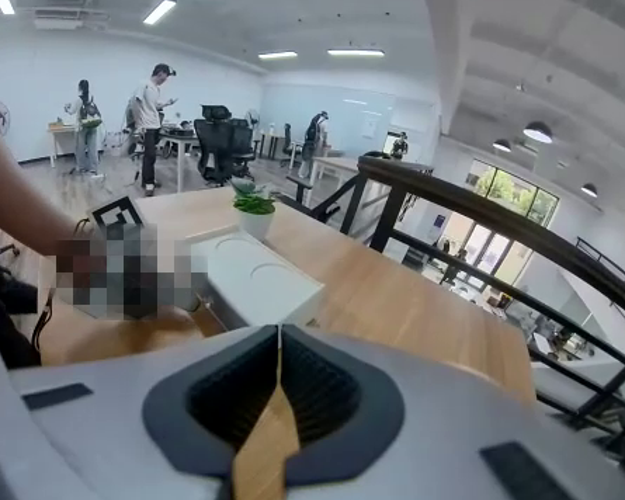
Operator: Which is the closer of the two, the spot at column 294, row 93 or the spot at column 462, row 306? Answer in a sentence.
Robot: Of the spot at column 294, row 93 and the spot at column 462, row 306, nearest the camera position is the spot at column 462, row 306.
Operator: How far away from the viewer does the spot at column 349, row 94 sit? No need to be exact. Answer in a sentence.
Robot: The distance between the lens and the spot at column 349, row 94 is 4.7 m.
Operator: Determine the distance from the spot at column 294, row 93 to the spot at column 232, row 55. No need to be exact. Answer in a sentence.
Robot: In the real scene, the spot at column 294, row 93 and the spot at column 232, row 55 are separated by 2.0 m, point to point.
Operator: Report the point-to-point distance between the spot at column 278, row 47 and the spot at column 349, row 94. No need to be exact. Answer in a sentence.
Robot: The straight-line distance between the spot at column 278, row 47 and the spot at column 349, row 94 is 2.6 m.
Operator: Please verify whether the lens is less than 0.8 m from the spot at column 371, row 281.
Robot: yep
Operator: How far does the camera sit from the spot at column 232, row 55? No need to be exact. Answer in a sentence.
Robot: In camera coordinates, the spot at column 232, row 55 has a depth of 3.9 m.
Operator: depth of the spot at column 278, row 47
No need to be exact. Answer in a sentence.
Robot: The distance between the lens and the spot at column 278, row 47 is 4.3 m.
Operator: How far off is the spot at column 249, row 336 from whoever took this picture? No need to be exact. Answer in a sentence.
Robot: From where the picture was taken, the spot at column 249, row 336 is about 0.1 m away.
